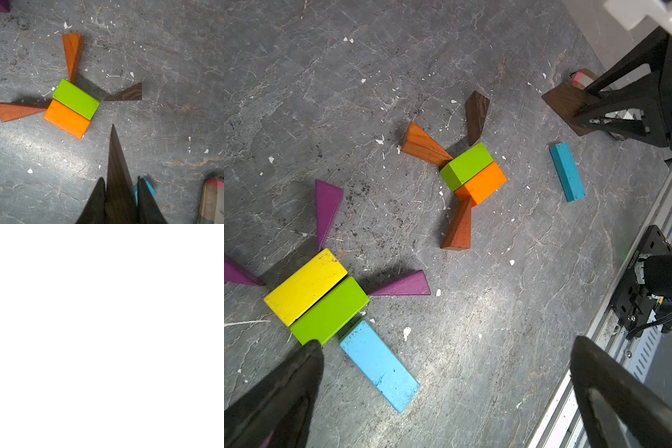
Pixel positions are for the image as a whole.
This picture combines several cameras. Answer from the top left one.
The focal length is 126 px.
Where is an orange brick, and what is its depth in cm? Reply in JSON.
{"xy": [66, 118], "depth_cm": 17.8}
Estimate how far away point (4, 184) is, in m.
0.198
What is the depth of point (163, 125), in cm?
23.3
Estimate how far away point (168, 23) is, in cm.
22.0
